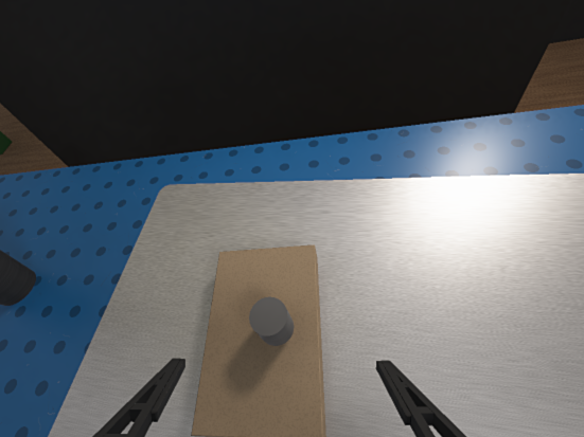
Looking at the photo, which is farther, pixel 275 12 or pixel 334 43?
pixel 334 43

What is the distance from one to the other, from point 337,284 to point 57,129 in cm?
81.1

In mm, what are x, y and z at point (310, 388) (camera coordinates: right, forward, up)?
(12, 213, -120)

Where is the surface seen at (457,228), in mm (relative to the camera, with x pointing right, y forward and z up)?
(155, 297, -10)

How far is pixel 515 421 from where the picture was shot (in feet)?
0.686

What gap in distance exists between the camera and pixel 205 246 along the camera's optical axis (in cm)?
33.2

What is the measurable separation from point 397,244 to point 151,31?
1.842ft

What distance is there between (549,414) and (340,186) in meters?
0.245

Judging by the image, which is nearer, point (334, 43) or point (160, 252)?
point (160, 252)

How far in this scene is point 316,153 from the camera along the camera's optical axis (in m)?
0.386

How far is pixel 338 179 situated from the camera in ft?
1.169

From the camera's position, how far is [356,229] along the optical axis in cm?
31.4

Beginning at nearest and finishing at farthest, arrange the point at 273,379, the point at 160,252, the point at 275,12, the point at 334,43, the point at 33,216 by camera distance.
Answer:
the point at 273,379
the point at 160,252
the point at 33,216
the point at 275,12
the point at 334,43

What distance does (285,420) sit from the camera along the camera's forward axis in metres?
0.204

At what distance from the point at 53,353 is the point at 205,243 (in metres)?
0.182

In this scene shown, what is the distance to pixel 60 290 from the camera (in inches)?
12.95

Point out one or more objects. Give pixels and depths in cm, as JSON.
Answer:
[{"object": "box", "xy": [254, 368], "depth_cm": 22.6}, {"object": "cylinder", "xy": [271, 321], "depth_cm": 21.5}]

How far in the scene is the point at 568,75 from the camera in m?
1.499
